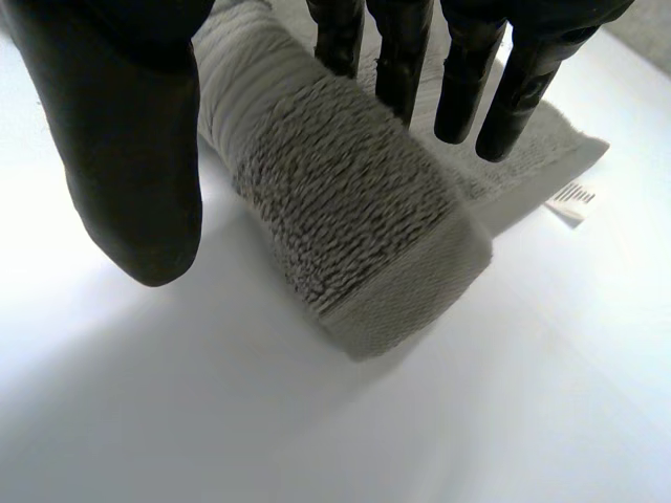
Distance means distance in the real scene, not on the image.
**Question:** I'm wondering how far the spot at (173, 424) is from the spot at (650, 384).
**Answer:** About 24.9cm

**Question:** What distance separates the spot at (650, 384) from the camera?
**Answer:** About 22.7cm

**Question:** Quick one: depth of the spot at (246, 432)?
**Answer:** About 17.2cm

**Question:** If I'm looking through this camera, how far away is the spot at (546, 224)?
**Answer:** About 27.8cm

**Question:** Is the spot at (286, 365) nearer than 9cm to the camera or not? (yes/no)
**Answer:** No

**Question:** How far apart, point to point, are the spot at (546, 224) and the spot at (286, 365)?
**Answer:** About 20.1cm

**Question:** which one is more distant the spot at (173, 424) or the spot at (258, 324)
**Answer:** The spot at (258, 324)

